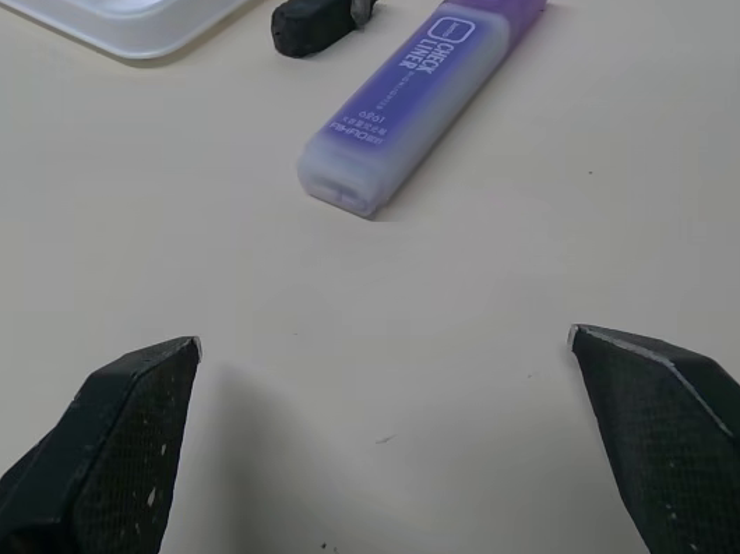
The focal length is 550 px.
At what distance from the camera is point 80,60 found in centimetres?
18.7

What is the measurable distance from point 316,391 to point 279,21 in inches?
4.90

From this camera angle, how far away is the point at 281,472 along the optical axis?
9.8 cm

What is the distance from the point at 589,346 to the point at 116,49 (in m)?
0.177

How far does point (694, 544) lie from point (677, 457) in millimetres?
10

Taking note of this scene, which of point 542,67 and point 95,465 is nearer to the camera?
point 95,465

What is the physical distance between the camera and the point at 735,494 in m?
0.063

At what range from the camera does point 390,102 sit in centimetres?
14.2

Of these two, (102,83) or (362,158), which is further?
(102,83)

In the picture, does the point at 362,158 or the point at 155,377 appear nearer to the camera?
the point at 155,377

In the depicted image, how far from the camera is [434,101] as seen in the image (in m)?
0.143

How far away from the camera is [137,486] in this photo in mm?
68

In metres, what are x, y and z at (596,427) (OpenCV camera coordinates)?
(0.039, 0.026, 0.097)

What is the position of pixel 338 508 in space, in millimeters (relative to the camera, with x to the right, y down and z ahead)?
(-5, 40, 95)

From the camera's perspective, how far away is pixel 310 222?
13.7 centimetres

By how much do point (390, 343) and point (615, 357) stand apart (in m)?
0.043

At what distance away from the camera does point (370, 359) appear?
0.365 feet

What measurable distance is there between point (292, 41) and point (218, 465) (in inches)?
5.30

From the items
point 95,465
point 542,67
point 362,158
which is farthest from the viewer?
point 542,67

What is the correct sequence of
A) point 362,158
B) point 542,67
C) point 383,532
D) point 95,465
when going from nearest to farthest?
point 95,465 < point 383,532 < point 362,158 < point 542,67

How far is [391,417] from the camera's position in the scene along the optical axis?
0.103 metres

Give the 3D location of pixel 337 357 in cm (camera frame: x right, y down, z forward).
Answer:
(-0.7, 1.7, 11.2)

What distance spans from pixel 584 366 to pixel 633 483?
2.2cm
